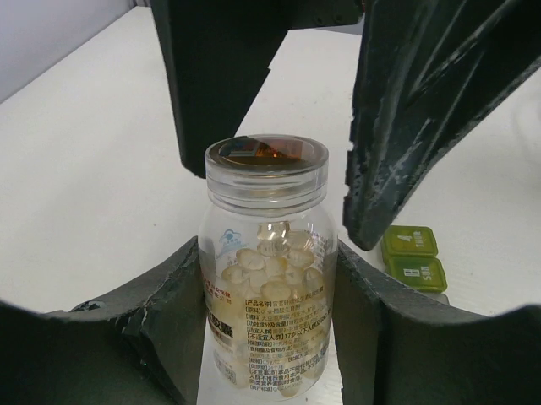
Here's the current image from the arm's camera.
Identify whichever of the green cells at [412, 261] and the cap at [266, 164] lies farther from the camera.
the green cells

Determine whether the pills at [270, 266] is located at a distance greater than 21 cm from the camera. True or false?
false

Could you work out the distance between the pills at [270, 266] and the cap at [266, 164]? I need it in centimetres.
3.1 cm

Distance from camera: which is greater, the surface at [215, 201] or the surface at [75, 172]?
the surface at [75, 172]

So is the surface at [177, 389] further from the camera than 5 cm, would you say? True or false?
true

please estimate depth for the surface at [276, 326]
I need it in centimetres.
10.9 cm

